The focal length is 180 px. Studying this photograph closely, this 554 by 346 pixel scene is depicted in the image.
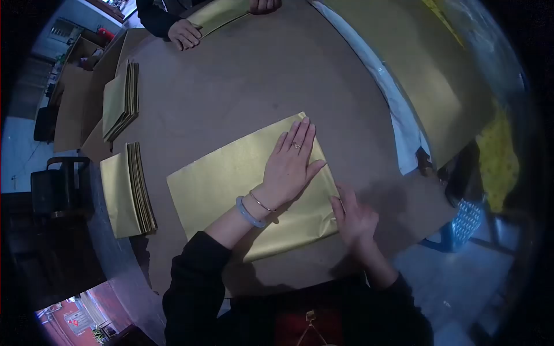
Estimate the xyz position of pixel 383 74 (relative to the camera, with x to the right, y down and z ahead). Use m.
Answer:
(0.227, -0.208, 0.263)

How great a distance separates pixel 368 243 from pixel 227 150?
12.94 inches

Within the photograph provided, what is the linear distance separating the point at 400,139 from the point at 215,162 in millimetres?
393

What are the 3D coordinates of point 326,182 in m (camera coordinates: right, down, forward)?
(0.105, 0.012, 0.324)

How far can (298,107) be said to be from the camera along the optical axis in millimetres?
334

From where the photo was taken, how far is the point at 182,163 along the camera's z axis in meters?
0.377

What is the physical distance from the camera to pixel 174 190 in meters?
0.373

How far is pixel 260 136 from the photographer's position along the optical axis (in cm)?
34.6

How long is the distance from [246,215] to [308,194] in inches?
5.06

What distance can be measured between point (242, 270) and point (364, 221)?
271 millimetres

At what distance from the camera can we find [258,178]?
33.3cm

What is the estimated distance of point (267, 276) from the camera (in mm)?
343

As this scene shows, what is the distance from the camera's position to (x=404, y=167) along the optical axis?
0.964ft

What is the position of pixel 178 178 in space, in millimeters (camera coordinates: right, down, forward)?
(-218, 5, 374)

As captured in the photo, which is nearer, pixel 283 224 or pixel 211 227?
pixel 211 227

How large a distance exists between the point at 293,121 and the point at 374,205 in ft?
0.778

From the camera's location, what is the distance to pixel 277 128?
341mm

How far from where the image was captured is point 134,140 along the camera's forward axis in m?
0.400

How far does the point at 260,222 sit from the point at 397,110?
34.5cm
